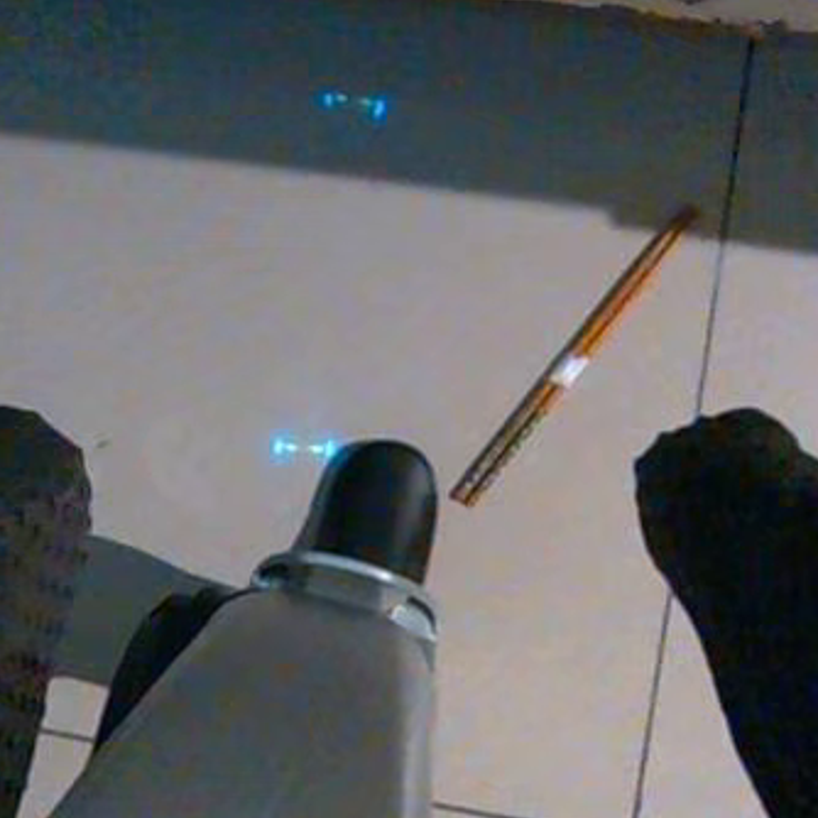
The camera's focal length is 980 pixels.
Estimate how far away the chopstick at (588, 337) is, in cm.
59.5
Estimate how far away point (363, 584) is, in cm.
29.1
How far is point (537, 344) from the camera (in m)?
0.600
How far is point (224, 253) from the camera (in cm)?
62.6
